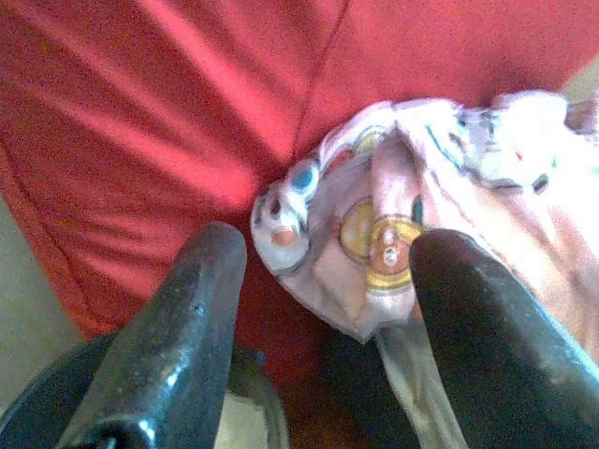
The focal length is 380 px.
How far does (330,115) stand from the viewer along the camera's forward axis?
0.421 metres

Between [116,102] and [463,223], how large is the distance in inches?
12.38

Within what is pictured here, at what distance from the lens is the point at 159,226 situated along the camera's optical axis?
1.284 feet

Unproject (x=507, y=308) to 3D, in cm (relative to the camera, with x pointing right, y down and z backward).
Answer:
(3.6, 1.4, -6.4)

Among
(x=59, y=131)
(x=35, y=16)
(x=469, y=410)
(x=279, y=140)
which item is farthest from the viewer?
(x=279, y=140)

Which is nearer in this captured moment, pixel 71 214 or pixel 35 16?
pixel 35 16

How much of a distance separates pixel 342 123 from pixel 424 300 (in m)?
0.374

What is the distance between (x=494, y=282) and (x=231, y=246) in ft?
0.186

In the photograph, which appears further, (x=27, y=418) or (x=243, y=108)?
(x=27, y=418)

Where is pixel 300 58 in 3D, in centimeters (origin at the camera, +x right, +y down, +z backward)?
(0.2, -14.3, -32.3)

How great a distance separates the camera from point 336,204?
1.399 feet

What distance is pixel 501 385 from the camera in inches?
2.42

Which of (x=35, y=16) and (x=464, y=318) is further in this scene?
(x=35, y=16)

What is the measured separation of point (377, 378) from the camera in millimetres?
493

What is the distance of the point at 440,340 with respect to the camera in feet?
0.278

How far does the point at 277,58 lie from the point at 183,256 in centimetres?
27.2

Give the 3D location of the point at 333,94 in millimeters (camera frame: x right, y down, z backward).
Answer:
(37, -135, -393)

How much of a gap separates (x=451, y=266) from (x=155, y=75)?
0.843ft

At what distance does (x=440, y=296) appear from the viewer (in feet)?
0.277

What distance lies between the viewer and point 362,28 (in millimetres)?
328

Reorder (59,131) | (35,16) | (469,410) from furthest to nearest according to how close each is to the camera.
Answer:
(59,131) → (35,16) → (469,410)

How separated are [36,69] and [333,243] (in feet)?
0.965

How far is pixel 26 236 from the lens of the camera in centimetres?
38.0
